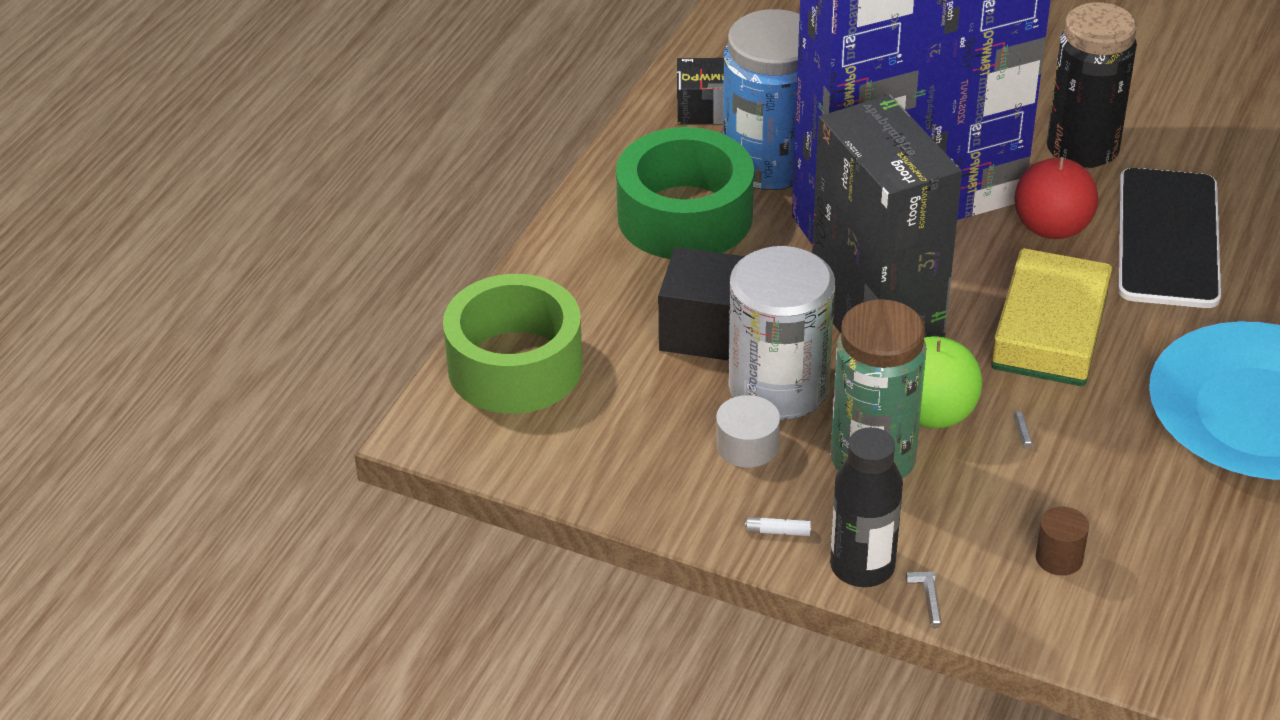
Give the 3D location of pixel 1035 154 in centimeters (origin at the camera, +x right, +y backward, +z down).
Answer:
(32.7, -186.1, -17.0)

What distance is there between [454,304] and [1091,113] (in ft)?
1.770

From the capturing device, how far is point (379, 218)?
3074mm

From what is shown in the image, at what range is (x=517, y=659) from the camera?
2507mm

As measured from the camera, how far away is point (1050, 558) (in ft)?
4.979

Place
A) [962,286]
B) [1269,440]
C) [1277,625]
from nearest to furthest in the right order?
[1277,625], [1269,440], [962,286]

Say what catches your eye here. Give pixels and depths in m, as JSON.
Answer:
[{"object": "cylinder", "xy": [1062, 541], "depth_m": 1.502}, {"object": "hex key", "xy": [929, 594], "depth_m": 1.506}]

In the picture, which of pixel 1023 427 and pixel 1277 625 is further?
pixel 1023 427

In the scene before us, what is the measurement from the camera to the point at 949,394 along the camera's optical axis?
158.8 cm

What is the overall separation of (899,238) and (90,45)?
2.096 metres

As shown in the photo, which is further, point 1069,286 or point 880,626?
point 1069,286

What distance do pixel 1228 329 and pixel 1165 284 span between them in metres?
0.071

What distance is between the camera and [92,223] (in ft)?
10.092

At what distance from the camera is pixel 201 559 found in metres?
2.624

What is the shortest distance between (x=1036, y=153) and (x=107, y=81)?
1.845 meters

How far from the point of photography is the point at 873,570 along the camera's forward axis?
150.9cm

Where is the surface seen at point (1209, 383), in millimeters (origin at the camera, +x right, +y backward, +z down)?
(418, -1653, 17)

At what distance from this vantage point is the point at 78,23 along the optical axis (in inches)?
134.86
